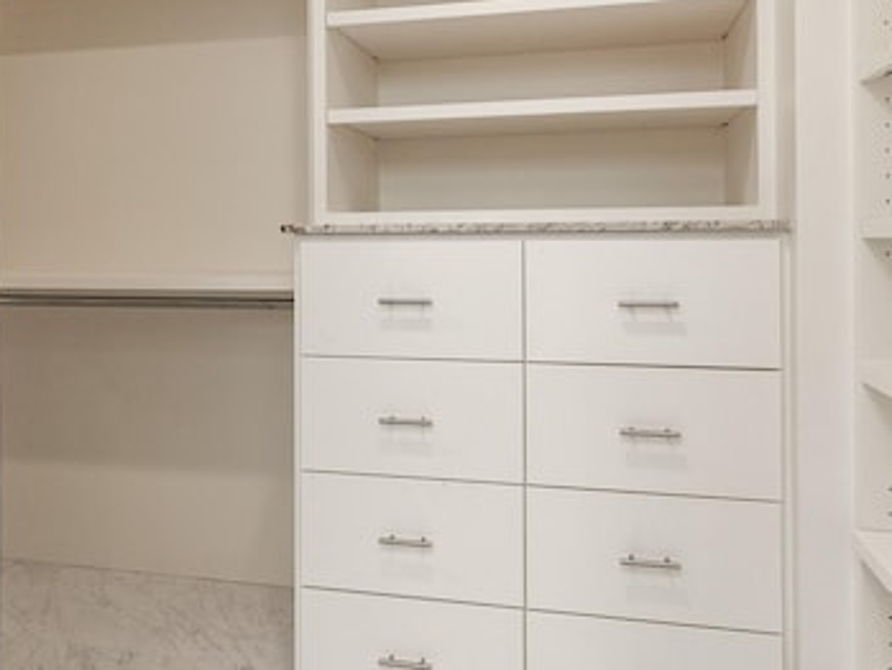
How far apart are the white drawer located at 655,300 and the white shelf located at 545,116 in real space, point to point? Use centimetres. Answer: Around 46.4 cm
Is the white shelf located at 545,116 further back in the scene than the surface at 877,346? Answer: Yep
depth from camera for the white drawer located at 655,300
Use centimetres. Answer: Around 174.5 cm
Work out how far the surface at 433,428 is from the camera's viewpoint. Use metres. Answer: Around 1.837 m
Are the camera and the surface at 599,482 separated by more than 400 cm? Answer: Nope
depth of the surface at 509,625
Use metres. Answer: Around 1.790 m
